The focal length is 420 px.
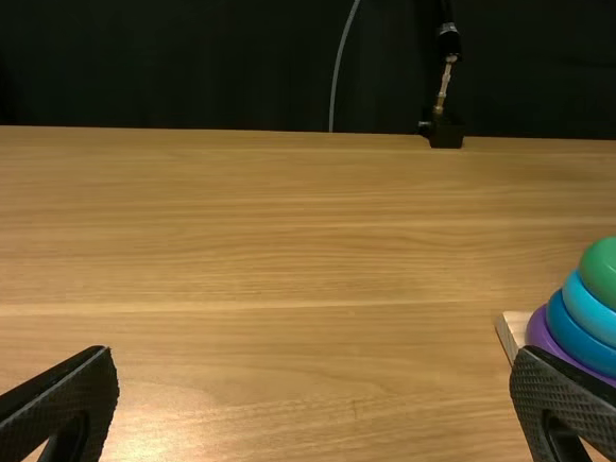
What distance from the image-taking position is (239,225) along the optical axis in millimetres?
400

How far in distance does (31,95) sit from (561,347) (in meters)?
0.728

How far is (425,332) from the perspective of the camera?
0.302 meters

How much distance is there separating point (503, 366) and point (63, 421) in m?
0.282

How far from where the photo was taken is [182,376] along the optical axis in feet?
0.852

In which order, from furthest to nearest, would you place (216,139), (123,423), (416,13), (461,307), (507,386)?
(416,13), (216,139), (461,307), (507,386), (123,423)

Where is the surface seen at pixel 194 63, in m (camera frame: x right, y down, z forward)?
(-0.167, -0.249, 0.611)

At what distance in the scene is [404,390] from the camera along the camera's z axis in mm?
261

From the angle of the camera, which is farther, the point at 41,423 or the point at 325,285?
the point at 325,285

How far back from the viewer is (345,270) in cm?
35.6

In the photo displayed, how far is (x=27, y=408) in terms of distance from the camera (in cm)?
6.2

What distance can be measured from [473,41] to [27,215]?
0.659 m

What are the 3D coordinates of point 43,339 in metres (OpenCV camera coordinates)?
(-0.178, 0.073, 0.276)

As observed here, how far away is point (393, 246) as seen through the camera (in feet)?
1.269

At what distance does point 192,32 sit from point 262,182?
278 millimetres

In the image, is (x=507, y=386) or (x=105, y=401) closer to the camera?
(x=105, y=401)

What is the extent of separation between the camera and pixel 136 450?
22.0cm

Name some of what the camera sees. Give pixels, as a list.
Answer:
- purple ring (539, 332)
